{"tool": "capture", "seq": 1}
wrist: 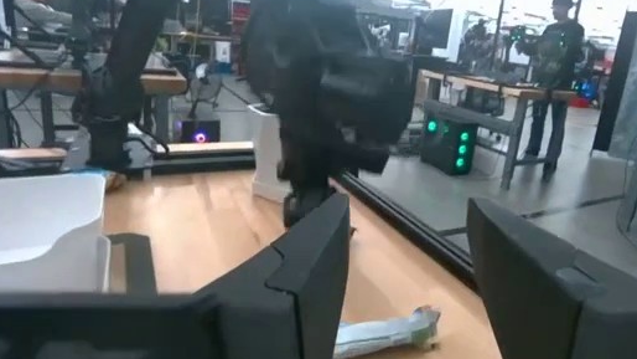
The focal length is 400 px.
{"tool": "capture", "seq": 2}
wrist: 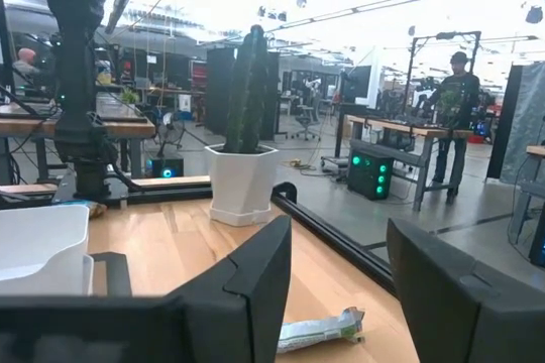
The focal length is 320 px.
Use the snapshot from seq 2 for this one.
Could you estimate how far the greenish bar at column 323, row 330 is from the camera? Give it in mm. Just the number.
338
